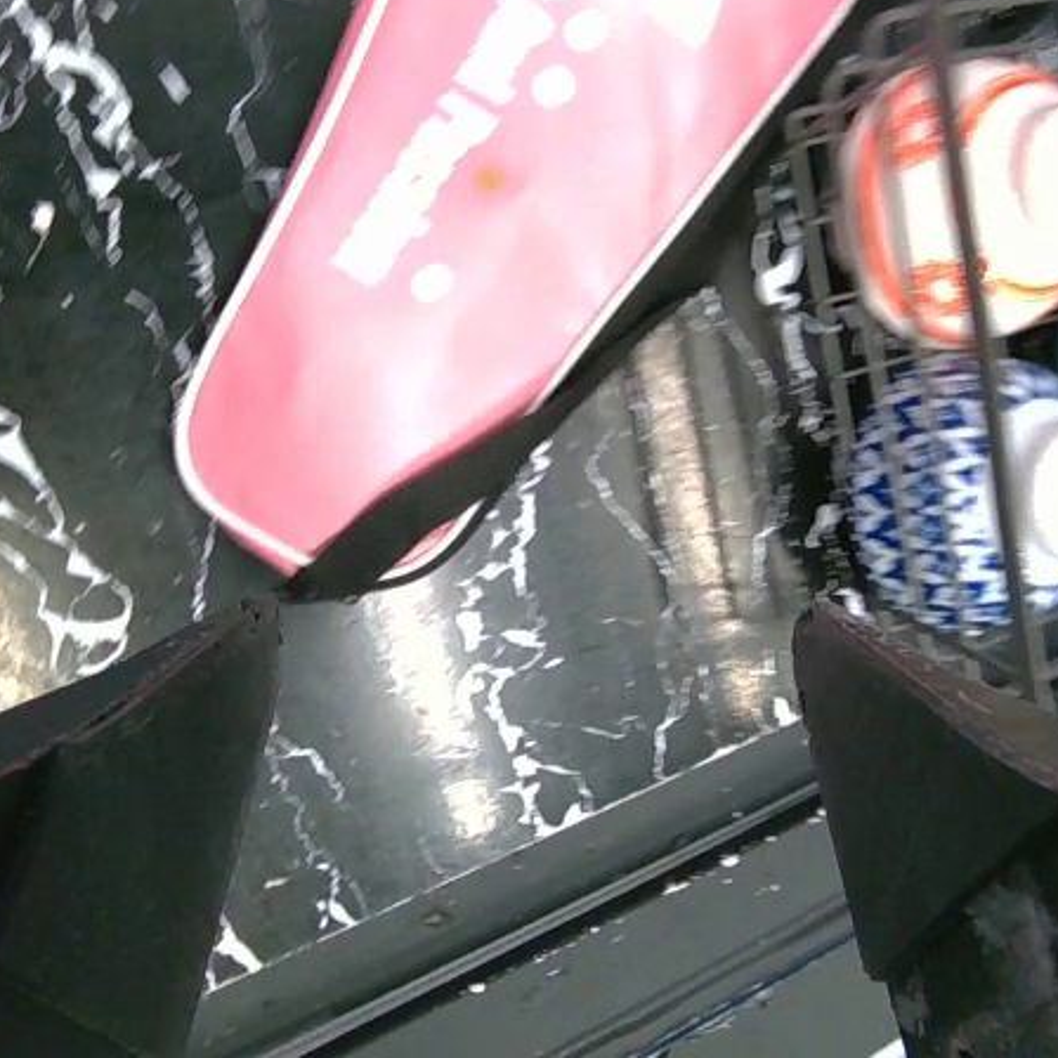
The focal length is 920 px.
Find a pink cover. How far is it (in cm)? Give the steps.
Location: (546, 88)
Endpoints: (341, 54), (639, 283)
Apparent size = √((639 − 341)² + (283 − 54)²) = 376 px
True size ≈ 12.0 cm
Distance from the camera = focal length × true size / apparent size = 920 × 12.0 / 376 = 29.4 cm
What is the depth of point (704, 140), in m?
0.327
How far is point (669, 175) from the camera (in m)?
0.320
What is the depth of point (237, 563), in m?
0.307
